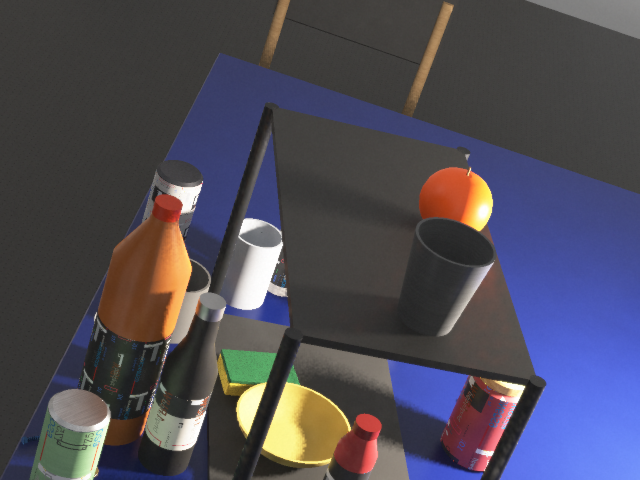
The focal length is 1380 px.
The camera's distance to the bottle at <355, 451> comes out to 1.53 m.
Looking through the camera, the cup at <439, 278> is about 1.33 m away.
From the viewpoint of this photo, the bowl at <296, 426> is 1.70 m away.
The distance from the camera to the spot at pixel <445, 356> is 1.35 m.
Seen from the camera, the mug at <252, 264> lies at a depth of 1.86 m.
The z-distance from the camera to the spot at pixel <374, 327> is 1.36 m.
In the depth comparison of the spot at pixel <229, 266> and the spot at pixel <561, 152>, the closer one is the spot at pixel <229, 266>.
